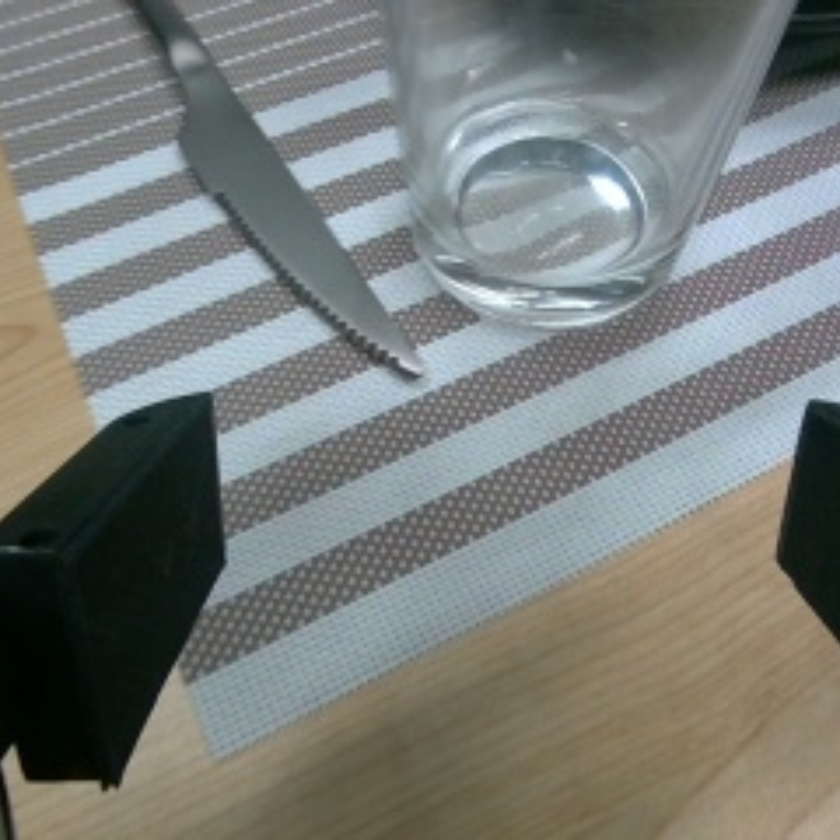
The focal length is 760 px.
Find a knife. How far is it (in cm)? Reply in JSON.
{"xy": [271, 194], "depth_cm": 18.9}
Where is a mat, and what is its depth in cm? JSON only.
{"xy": [533, 439], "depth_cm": 15.8}
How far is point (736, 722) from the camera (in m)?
0.13
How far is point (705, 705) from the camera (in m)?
0.13
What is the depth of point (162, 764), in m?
0.13
